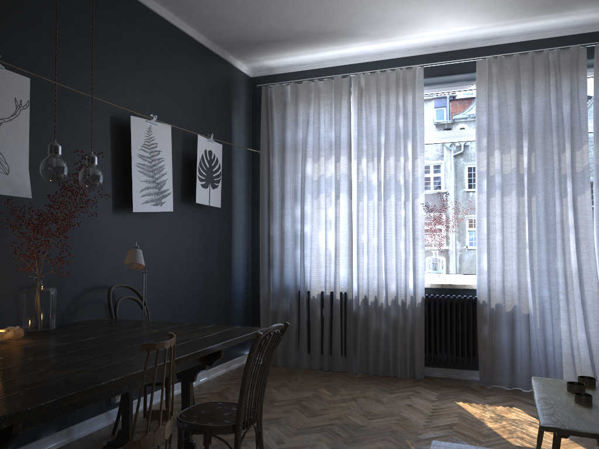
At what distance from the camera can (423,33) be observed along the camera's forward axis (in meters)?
4.45

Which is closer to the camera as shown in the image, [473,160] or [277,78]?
[473,160]

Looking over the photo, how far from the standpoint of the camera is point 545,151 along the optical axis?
421 cm

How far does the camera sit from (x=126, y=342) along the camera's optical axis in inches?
92.5

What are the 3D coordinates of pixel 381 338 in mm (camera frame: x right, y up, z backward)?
(731, -945, -4646)

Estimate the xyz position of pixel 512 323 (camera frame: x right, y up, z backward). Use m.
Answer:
(1.75, -0.75, -4.27)

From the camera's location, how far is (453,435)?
3.20 m

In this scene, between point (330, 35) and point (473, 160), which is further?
point (473, 160)

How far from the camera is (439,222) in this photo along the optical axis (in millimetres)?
4563

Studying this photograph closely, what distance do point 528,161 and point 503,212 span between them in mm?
459

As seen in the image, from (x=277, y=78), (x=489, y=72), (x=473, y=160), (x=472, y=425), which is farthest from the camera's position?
(x=277, y=78)

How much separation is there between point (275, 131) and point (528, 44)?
94.6 inches

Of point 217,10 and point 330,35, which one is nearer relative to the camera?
point 217,10

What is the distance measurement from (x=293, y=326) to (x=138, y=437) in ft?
6.83

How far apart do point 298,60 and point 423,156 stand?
159 centimetres

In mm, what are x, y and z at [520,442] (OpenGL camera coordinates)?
(1309, -1246, -3074)

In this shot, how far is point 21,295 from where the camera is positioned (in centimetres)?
255

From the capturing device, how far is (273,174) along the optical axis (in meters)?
5.17

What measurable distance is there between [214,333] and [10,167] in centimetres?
135

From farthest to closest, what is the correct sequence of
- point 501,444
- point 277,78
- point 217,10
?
1. point 277,78
2. point 217,10
3. point 501,444

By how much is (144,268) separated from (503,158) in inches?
118

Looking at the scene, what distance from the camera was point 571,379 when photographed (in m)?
4.08

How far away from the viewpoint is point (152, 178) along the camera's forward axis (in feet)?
12.3
